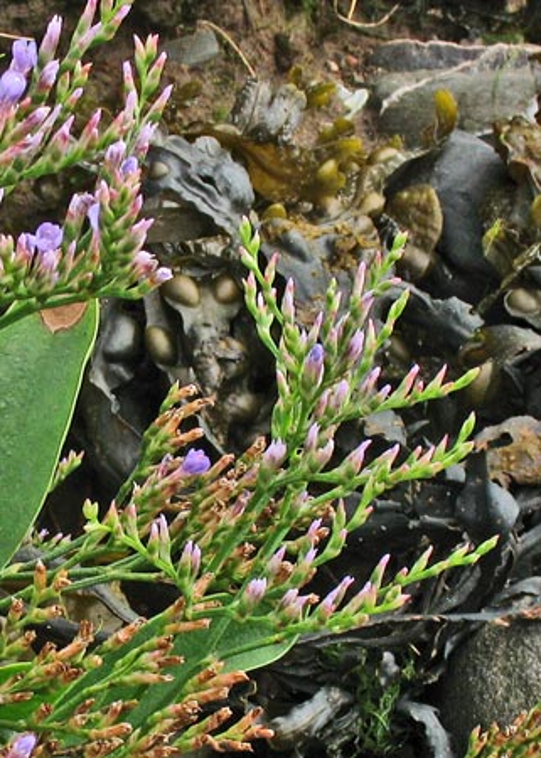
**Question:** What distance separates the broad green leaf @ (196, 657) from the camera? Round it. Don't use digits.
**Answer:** fifteen inches

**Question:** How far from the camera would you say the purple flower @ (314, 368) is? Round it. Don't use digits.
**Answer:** fourteen inches

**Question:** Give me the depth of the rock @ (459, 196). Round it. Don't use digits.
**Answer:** twenty-six inches

